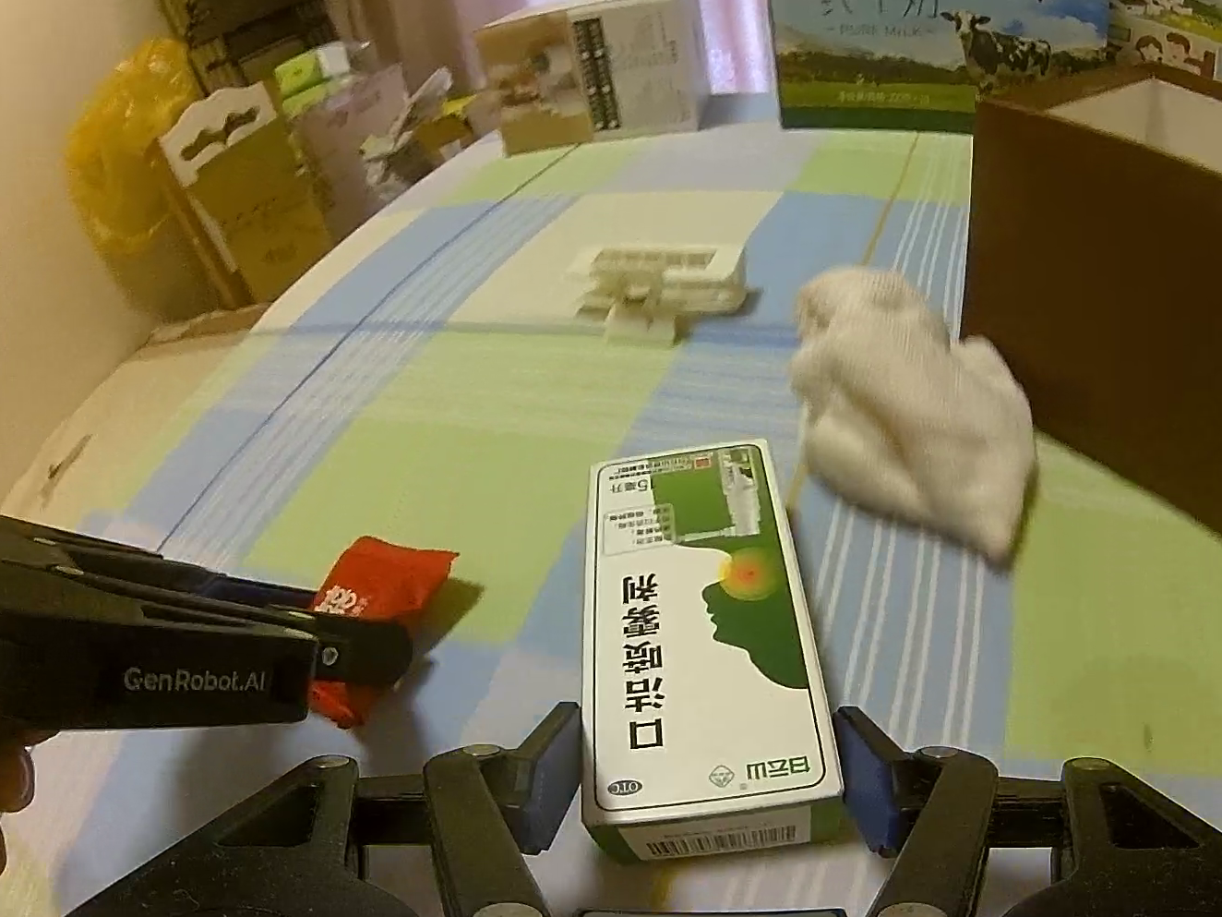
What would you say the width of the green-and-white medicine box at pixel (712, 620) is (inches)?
1.9 inches
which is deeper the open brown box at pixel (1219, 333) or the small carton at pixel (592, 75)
the small carton
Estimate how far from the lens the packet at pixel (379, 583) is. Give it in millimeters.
193 millimeters
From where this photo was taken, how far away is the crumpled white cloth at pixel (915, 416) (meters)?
0.188 meters
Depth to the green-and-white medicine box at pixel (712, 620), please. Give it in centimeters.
14.8 centimeters
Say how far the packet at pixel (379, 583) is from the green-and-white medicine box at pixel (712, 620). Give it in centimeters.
11.1 centimeters
